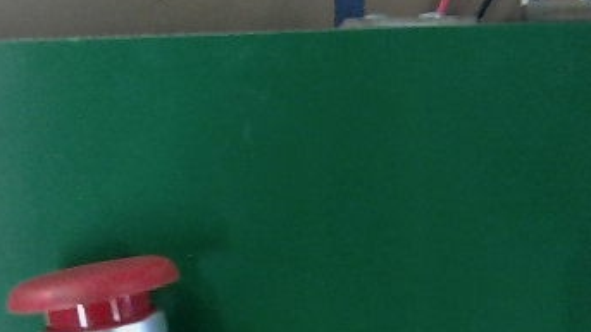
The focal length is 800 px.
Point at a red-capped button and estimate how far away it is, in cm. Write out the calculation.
Position in the image: (92, 296)
Endpoints: (14, 312), (174, 280)
Apparent size = √((174 − 14)² + (312 − 280)²) = 163 px
Real size ≈ 3.8 cm
Distance = focal length × real size / apparent size = 800 × 3.8 / 163 = 18.7 cm
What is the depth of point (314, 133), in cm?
20.1
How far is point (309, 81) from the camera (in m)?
0.200
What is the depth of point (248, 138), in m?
0.201
